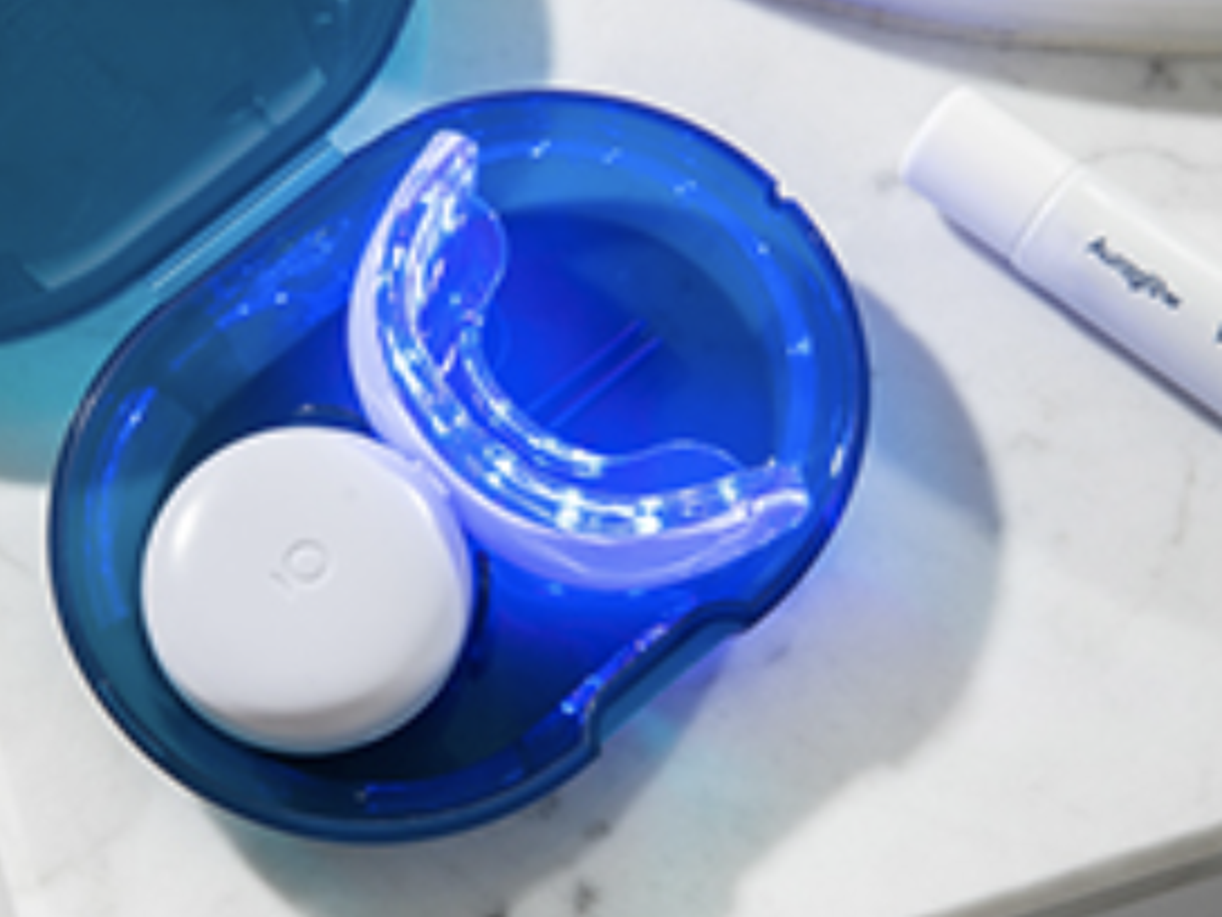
Does a 2cm opening suffice to grasp the white circular cap @ <306, 590> across its width? (yes/no) -> no
Give your best guess for how wide the tube cap @ <983, 169> is. Give it in cm. Tell me briefly. -> In reality, the tube cap @ <983, 169> is 1.5cm wide.
How much distance lies between the blue plastic case @ <133, 99> and the tube cap @ <983, 169>, point to point? Give it in cm. Use a full sentence. -> A straight line from the blue plastic case @ <133, 99> to the tube cap @ <983, 169> would be 11.0cm long.
